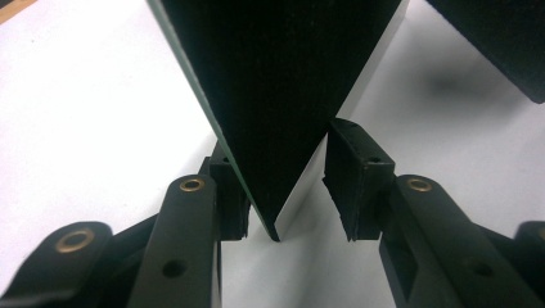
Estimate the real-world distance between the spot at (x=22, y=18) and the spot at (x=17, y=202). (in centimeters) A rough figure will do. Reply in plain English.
Measured point to point, the spot at (x=22, y=18) and the spot at (x=17, y=202) are 20 centimeters apart.

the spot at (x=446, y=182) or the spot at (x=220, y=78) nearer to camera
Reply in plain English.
Of the two, the spot at (x=446, y=182) and the spot at (x=220, y=78), the one nearest the camera is the spot at (x=220, y=78).

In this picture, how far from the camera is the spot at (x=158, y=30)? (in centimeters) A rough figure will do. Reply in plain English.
The range from the camera to the spot at (x=158, y=30) is 21 centimeters.

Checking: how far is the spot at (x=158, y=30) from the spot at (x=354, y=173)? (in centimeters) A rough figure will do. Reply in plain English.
Going straight from the spot at (x=158, y=30) to the spot at (x=354, y=173) covers 19 centimeters.

